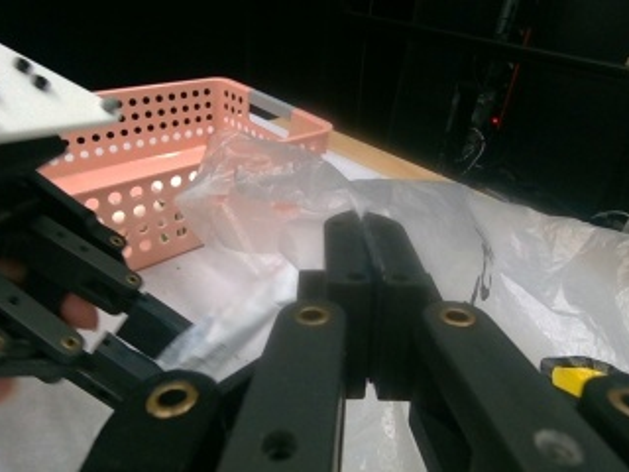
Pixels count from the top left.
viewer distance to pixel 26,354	14.4 centimetres.
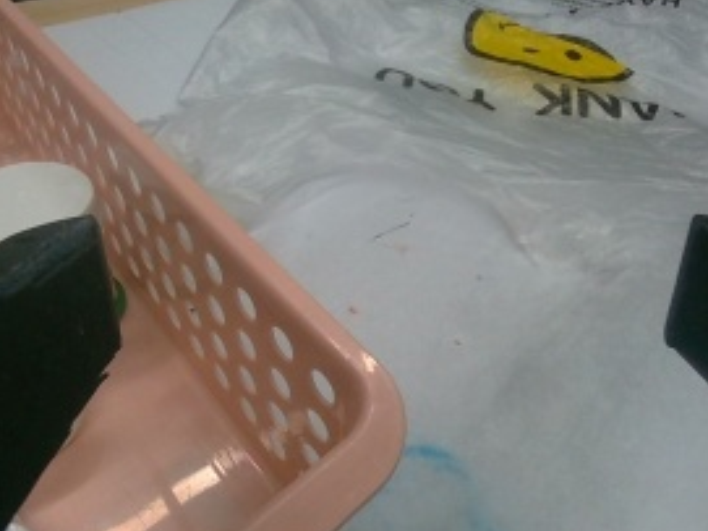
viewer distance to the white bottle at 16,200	17.8 centimetres.
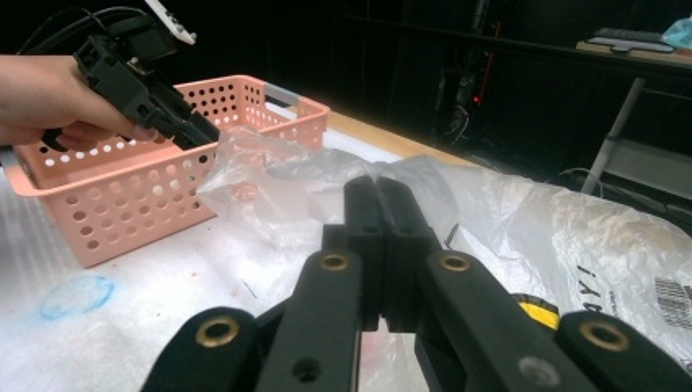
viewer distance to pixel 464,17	169.6 centimetres.
